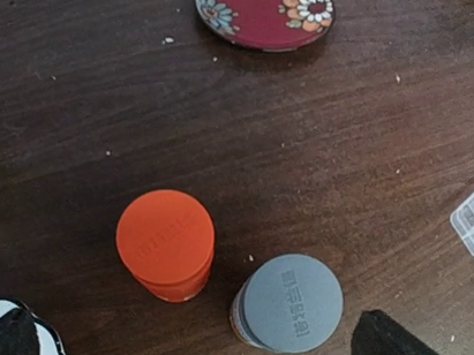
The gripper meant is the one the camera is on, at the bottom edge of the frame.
The side-to-side move that centers the gripper on the orange bottle seen at (166, 243) is 16 millimeters to the left.
Laterally, the grey-capped bottle seen at (287, 303) lies away from the gripper tips by 45 millimeters to the right.
The forward offset of the orange bottle seen at (166, 243) from the gripper's fingertips along the approach axis is 92 millimeters.
Looking down the gripper's axis, the fingertips are behind the grey-capped bottle seen at (287, 303) by 64 millimeters.
